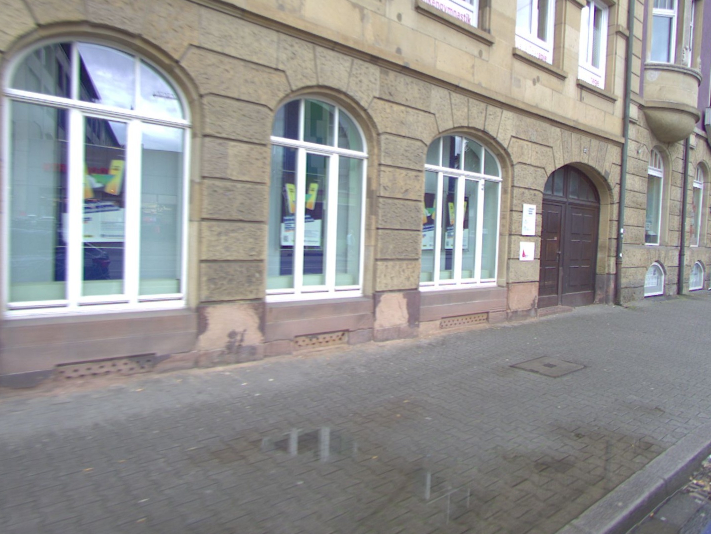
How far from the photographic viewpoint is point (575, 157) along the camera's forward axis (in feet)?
30.8

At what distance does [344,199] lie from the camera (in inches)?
261

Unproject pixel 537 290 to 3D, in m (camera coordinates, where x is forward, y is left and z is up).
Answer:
(8.77, -3.19, -0.40)

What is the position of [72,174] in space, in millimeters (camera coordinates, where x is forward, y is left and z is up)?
(4073, 2359, 742)

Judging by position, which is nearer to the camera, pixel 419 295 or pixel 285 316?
pixel 285 316

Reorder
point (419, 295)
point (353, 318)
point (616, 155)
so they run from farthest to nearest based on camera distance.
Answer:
point (616, 155) → point (419, 295) → point (353, 318)

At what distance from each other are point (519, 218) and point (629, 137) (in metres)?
4.39

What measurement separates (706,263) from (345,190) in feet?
44.9

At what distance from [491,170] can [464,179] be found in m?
1.11

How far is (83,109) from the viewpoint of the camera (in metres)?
4.17

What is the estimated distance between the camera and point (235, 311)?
4.97 m

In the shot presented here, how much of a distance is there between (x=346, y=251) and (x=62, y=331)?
11.7ft

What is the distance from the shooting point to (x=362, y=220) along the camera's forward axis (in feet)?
20.6

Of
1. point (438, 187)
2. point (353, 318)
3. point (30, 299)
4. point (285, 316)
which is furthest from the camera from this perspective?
point (438, 187)

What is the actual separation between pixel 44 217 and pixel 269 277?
2.26 metres

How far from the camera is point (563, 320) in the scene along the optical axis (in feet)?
28.1

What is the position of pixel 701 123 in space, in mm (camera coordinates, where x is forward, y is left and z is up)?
(13853, -9625, 3850)

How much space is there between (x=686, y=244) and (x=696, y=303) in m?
2.62

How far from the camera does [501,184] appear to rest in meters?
8.24

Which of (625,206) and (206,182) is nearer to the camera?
(206,182)

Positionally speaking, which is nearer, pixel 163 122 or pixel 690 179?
pixel 163 122

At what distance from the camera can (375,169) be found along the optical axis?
619 centimetres

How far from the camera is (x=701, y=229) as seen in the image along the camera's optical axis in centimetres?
1524
